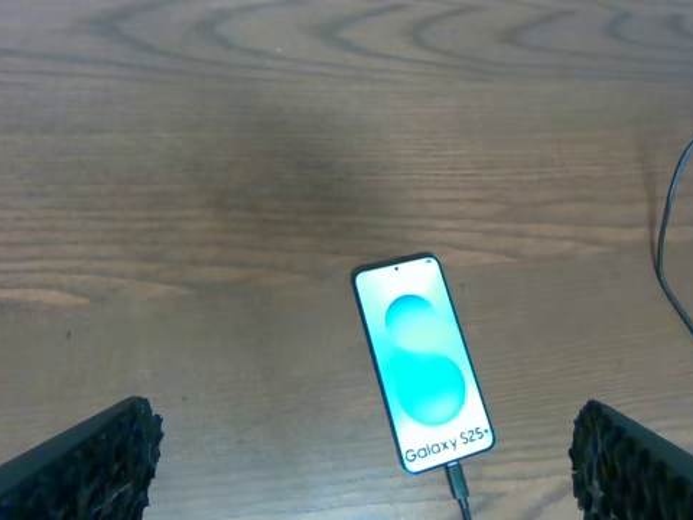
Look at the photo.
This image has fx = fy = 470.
Distance from the jaw tips to the phone along the approach axis?
(A) 0.359 m
(B) 0.130 m
(C) 0.216 m
Answer:
(C)
Lateral offset, tool tip to the phone?
(A) left 0.044 m
(B) right 0.044 m
Answer:
(B)
